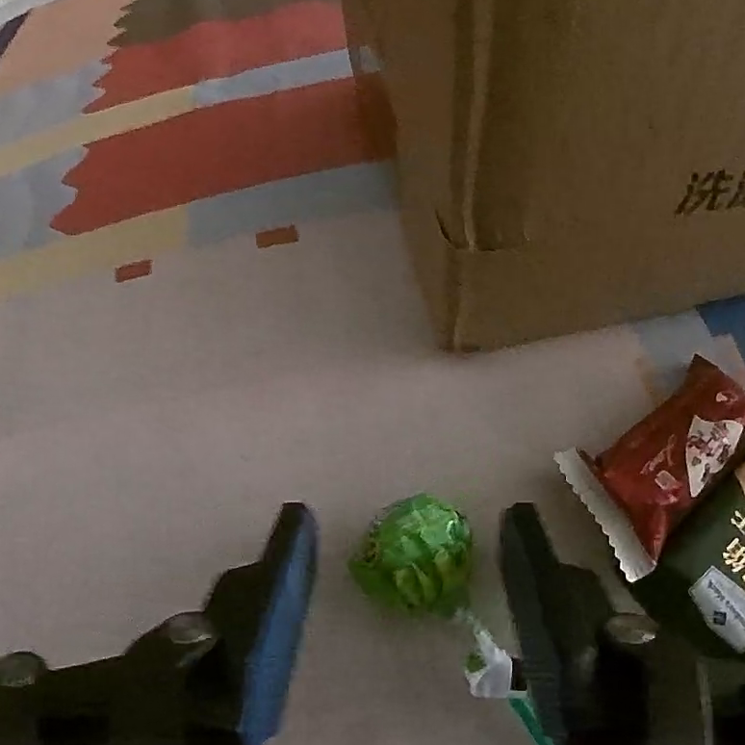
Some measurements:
How broad is the lollipop in meters? Number only.
0.023
What is the distance between the camera and the bench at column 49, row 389 in meters? Number only.
0.158
What's the depth to the lollipop in meters? Number only.
0.108
